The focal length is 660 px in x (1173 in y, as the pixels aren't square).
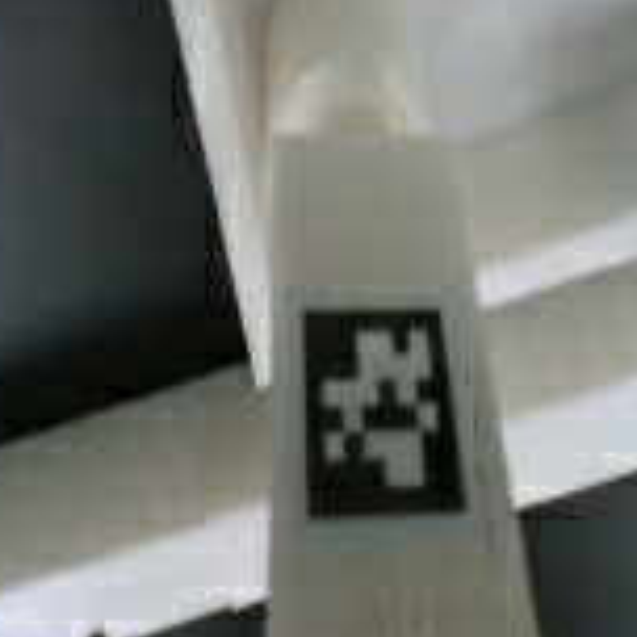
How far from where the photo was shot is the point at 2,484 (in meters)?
0.184

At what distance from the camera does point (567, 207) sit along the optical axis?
143 millimetres

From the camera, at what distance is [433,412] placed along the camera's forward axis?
0.087 meters

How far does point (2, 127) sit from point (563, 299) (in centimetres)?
13.7

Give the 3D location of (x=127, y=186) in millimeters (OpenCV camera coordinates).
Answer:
(-45, -18, 161)

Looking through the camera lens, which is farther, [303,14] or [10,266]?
[10,266]

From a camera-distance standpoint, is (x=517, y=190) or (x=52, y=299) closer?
(x=517, y=190)

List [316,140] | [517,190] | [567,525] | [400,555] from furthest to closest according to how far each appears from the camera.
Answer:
[567,525], [517,190], [316,140], [400,555]

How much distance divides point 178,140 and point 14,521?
0.074 m

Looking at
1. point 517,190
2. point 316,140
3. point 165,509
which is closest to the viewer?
point 316,140

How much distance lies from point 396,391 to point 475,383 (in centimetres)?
1.1

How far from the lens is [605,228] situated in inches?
5.44

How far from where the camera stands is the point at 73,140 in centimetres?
15.5

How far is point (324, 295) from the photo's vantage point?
0.095m

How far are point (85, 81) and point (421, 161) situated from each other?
0.268ft

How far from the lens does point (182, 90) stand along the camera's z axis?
0.152 meters

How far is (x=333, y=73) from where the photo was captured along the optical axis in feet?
0.389

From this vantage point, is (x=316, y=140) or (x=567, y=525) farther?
(x=567, y=525)

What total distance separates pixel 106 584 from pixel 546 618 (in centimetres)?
16.0

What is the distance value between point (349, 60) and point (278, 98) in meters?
0.014

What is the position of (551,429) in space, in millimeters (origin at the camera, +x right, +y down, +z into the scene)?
(57, 15, 160)

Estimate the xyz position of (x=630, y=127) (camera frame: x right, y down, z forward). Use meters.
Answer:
(0.071, -0.024, 0.149)

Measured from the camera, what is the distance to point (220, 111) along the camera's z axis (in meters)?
0.119
